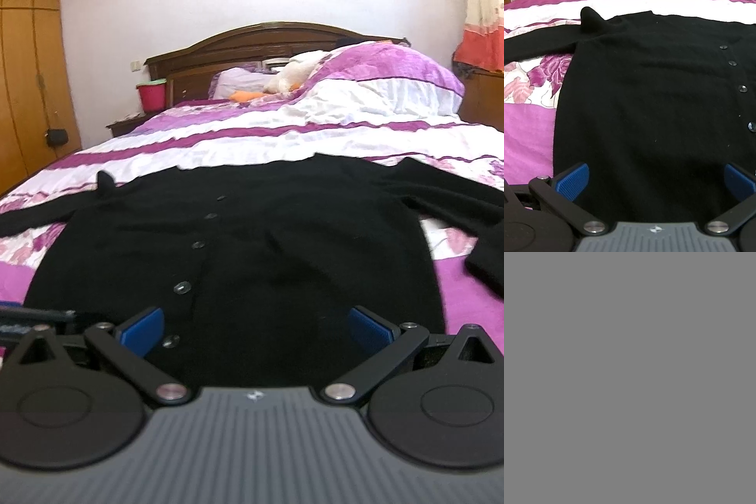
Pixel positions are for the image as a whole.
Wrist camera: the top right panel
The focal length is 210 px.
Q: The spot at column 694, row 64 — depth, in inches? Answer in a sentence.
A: Relative to the camera, the spot at column 694, row 64 sits at a depth of 10.3in.
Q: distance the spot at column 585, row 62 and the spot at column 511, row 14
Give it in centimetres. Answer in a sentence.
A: The spot at column 511, row 14 lies at a distance from the spot at column 585, row 62 of about 57.2cm.
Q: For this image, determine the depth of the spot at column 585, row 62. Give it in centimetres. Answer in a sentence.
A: The spot at column 585, row 62 is at a depth of 27.3cm.
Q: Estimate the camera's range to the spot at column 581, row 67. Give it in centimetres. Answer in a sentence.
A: The range from the camera to the spot at column 581, row 67 is 26.7cm.
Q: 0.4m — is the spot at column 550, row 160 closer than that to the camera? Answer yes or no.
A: Yes.
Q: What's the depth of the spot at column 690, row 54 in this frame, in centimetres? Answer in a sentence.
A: The range from the camera to the spot at column 690, row 54 is 28.1cm.
